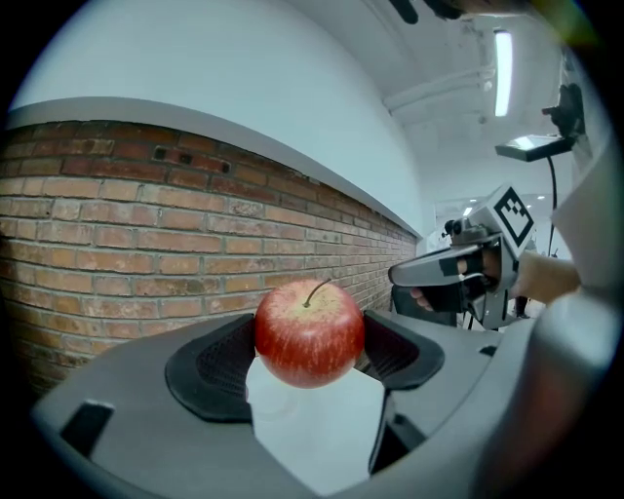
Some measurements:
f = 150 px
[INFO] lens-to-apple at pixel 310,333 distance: 2.6 inches
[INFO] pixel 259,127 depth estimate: 11.6 inches
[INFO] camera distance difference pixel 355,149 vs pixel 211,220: 9.8 inches
